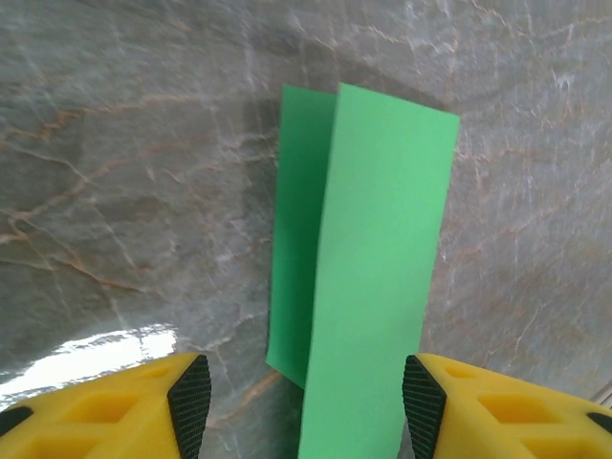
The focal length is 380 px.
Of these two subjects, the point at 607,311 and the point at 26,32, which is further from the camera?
the point at 607,311

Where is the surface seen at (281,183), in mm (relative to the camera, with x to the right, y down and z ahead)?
(-7, -17, 133)

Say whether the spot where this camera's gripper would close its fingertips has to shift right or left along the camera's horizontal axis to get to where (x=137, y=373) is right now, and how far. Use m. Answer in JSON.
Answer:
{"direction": "left", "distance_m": 0.035}

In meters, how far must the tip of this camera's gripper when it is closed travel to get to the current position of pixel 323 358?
0.05

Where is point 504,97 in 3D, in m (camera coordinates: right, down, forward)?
(0.113, -0.074, 0.207)

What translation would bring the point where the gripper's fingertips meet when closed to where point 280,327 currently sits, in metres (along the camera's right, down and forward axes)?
(-0.009, 0.003, 0.051)

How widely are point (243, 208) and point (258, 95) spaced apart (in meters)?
0.04

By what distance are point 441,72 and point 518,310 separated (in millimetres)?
198

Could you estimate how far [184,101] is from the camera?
0.11 metres

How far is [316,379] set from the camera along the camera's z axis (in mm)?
142

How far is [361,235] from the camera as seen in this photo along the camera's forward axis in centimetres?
14.2

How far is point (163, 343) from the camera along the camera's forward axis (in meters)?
0.12

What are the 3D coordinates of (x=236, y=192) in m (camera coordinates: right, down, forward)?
(-0.021, -0.012, 0.124)

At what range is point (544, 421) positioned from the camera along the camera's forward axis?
63 mm

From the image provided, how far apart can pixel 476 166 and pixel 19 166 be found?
0.662 feet

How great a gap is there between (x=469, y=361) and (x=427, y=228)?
0.13 metres

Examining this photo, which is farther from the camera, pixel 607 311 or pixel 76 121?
pixel 607 311

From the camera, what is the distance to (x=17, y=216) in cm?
9.1

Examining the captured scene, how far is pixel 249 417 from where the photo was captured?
14.8 centimetres

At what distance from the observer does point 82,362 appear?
107mm

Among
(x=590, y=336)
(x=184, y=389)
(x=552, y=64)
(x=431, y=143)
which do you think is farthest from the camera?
(x=590, y=336)

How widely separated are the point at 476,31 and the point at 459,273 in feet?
0.42

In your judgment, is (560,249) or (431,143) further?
(560,249)

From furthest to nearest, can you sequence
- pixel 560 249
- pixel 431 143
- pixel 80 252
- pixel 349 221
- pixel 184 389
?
pixel 560 249 > pixel 431 143 > pixel 349 221 > pixel 80 252 > pixel 184 389

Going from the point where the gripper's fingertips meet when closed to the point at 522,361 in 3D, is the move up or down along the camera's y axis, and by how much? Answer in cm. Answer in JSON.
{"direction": "down", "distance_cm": 7.4}

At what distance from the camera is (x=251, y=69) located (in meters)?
0.12
